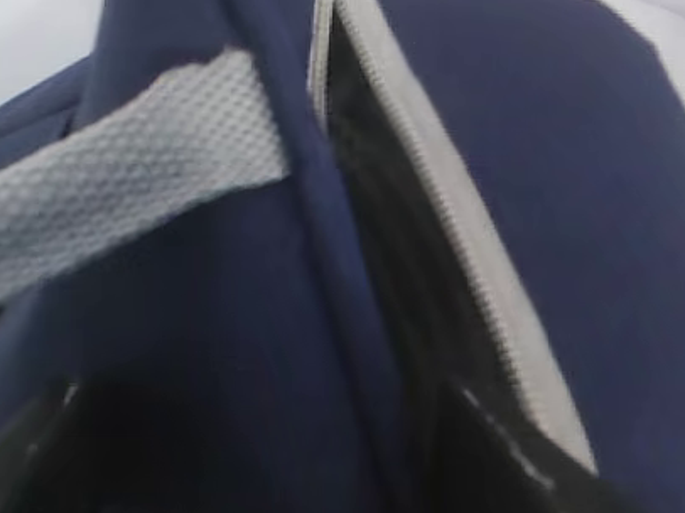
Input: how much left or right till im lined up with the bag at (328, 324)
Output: right by 7 millimetres
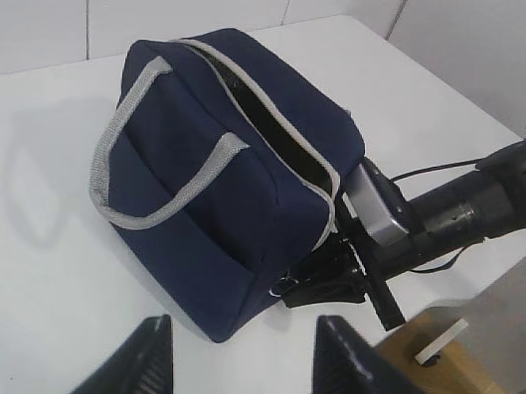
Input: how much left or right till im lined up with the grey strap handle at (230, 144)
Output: left by 8 millimetres
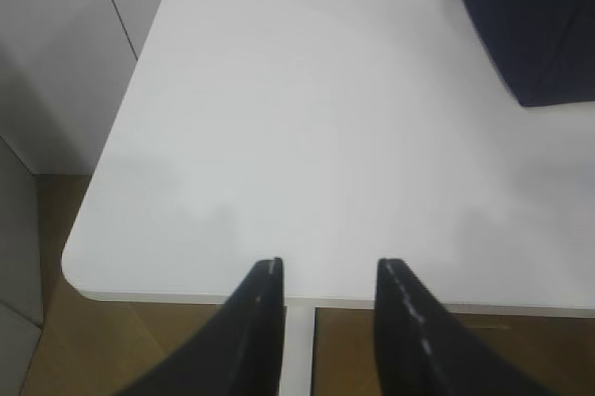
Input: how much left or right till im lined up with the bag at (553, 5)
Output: right by 169 millimetres
